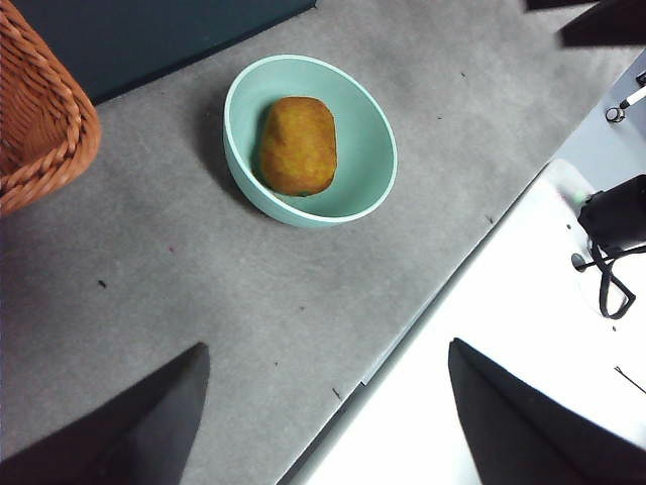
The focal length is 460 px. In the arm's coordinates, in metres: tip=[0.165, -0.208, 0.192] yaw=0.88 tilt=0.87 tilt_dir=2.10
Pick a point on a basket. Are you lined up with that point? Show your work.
Basket: at (50, 128)
Spot straight below the gripper: (218, 413)
Error right in the image ≈ -0.107 m
Error up in the image ≈ 0.127 m
Image right, in the arm's axes = (cos(yaw), sin(yaw)) = (cos(0.88), sin(0.88)) = (0.637, 0.771)
Image up, in the arm's axes = (-sin(yaw), cos(yaw)) = (-0.771, 0.637)
Move = error right * image right + error up * image up = -0.107 * (0.637, 0.771) + 0.127 * (-0.771, 0.637) = (-0.166, -0.002) m
Target = tip + move = (0.165, -0.208) + (-0.166, -0.002) = (-0.001, -0.210) m
Distance to move = sqrt((-0.166)^2 + (-0.002)^2) = 0.166 m
Lined up (within 0.02 m)? 0.166 >= 0.02, so no
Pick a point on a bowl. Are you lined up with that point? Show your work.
Bowl: at (366, 151)
Spot straight below the gripper: (218, 413)
Error right in the image ≈ 0.082 m
Error up in the image ≈ 0.182 m
Image right, in the arm's axes = (cos(yaw), sin(yaw)) = (cos(0.88), sin(0.88)) = (0.637, 0.771)
Image up, in the arm's axes = (-sin(yaw), cos(yaw)) = (-0.771, 0.637)
Move = error right * image right + error up * image up = 0.082 * (0.637, 0.771) + 0.182 * (-0.771, 0.637) = (-0.088, 0.179) m
Target = tip + move = (0.165, -0.208) + (-0.088, 0.179) = (0.077, -0.029) m
Distance to move = sqrt((-0.088)^2 + 0.179^2) = 0.199 m
Lined up (within 0.02 m)? 0.199 >= 0.02, so no
